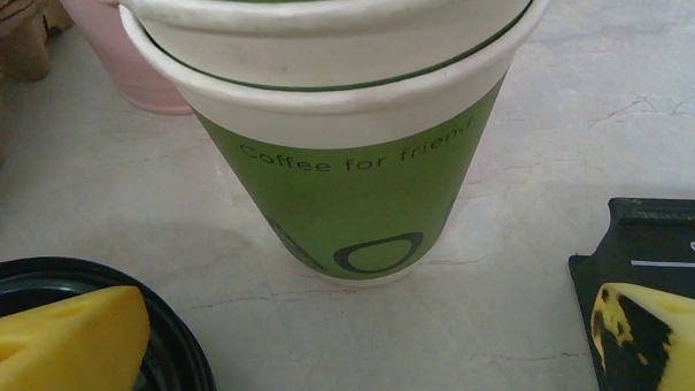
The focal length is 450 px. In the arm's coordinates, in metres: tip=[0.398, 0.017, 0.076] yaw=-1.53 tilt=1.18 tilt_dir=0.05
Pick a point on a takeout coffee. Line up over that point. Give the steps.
Takeout coffee: at (356, 189)
Spot straight below the gripper: (376, 385)
Error right in the picture ~ -0.001 m
Error up in the picture ~ 0.019 m
Picture right, in the arm's axes = (cos(yaw), sin(yaw)) = (cos(-1.53), sin(-1.53)) = (0.041, -0.999)
Picture up, in the arm's axes = (-sin(yaw), cos(yaw)) = (0.999, 0.041)
Move = error right * picture right + error up * picture up = -0.001 * (0.041, -0.999) + 0.019 * (0.999, 0.041) = (0.019, 0.002) m
Target = tip + move = (0.398, 0.017) + (0.019, 0.002) = (0.417, 0.019) m
Distance to move = sqrt(0.019**2 + 0.002**2) = 0.019 m
Lined up to begin with (within 0.02 m)? 0.019 < 0.02, so yes
